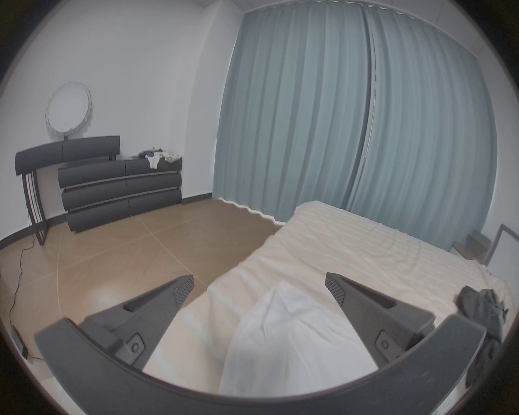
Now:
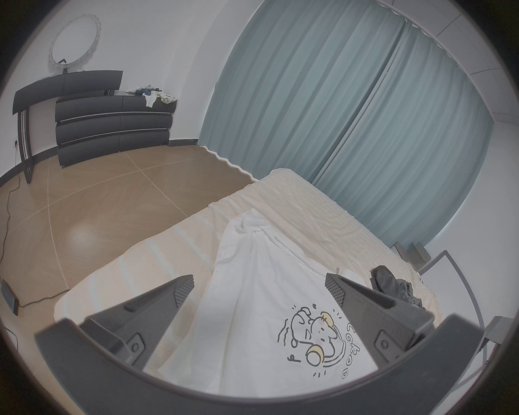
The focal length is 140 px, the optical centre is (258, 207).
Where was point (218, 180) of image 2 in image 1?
[238, 231]
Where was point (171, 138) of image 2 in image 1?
[184, 196]
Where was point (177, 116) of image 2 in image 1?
[185, 173]
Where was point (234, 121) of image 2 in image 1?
[243, 166]
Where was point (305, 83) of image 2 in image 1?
[302, 105]
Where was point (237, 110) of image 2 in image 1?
[243, 154]
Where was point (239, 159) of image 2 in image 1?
[258, 203]
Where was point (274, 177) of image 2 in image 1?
[301, 217]
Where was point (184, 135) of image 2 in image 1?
[196, 191]
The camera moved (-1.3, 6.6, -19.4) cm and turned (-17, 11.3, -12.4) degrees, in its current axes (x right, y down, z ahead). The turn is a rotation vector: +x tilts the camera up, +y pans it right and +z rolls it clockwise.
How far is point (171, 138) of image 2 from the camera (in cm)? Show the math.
Same point in image 1: (184, 196)
Lens distortion: too large to triangulate
Depth ≈ 140.7 cm
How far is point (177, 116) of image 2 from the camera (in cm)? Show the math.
Same point in image 1: (185, 173)
Lens distortion: too large to triangulate
Depth ≈ 127.9 cm
